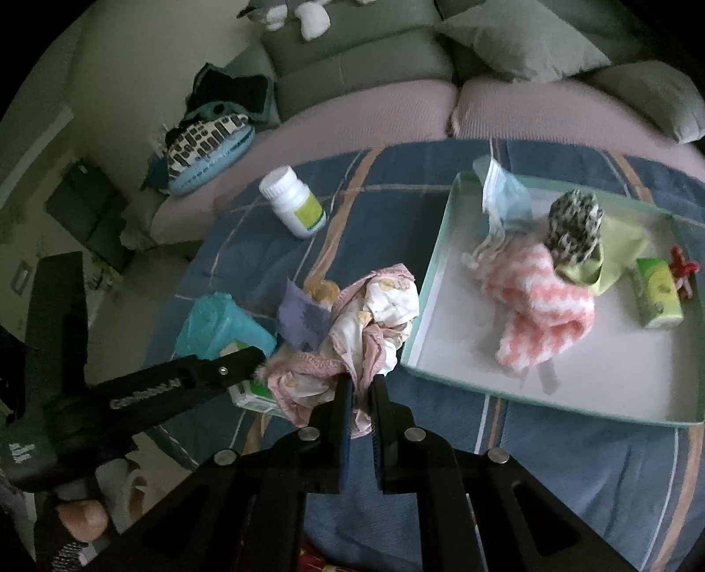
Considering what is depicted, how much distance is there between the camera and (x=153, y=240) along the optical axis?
47.01 inches

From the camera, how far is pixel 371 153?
0.426 meters

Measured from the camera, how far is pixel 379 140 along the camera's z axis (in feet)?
1.566

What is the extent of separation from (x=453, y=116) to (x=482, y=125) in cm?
11.0

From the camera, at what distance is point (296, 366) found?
12.4 centimetres

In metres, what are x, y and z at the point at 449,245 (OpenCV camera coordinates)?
(0.093, -0.066, 0.258)

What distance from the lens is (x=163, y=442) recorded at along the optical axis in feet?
0.938

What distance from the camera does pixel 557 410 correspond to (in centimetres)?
15.4

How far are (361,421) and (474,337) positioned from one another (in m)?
0.132

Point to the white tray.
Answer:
[617,387]

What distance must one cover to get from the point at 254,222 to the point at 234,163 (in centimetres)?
64.7

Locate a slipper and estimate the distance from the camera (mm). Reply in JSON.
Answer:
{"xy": [207, 149], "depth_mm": 810}

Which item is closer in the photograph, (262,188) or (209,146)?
(262,188)

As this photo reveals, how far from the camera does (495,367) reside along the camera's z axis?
0.191 m

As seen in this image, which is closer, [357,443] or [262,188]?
[357,443]

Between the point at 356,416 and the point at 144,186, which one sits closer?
the point at 356,416

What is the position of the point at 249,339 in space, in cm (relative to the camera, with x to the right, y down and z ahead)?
(-10.9, 2.9, 26.0)

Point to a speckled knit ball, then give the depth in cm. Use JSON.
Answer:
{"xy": [573, 224], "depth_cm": 15.6}

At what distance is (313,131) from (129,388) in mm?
788

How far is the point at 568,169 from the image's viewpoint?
243mm

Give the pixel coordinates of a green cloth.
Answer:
[617,251]

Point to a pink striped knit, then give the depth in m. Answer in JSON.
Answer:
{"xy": [542, 312], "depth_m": 0.166}

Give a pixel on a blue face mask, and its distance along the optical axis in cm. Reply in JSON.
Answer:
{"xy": [502, 198], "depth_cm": 21.5}
